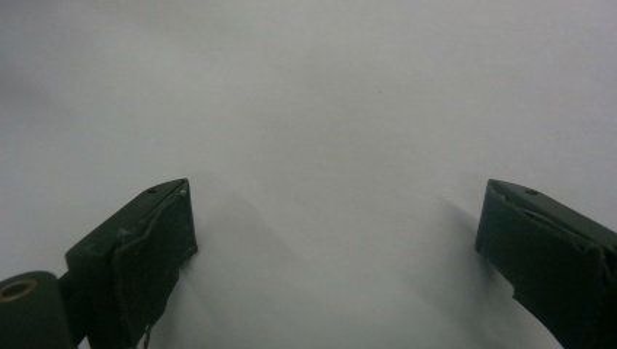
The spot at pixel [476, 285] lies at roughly 9.7 centimetres from the camera.
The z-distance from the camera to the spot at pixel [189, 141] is 11.9 centimetres.
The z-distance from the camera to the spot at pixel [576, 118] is 12.3 centimetres.
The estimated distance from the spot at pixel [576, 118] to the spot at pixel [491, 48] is 4.5 centimetres.
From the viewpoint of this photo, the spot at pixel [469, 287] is 9.7 centimetres away.
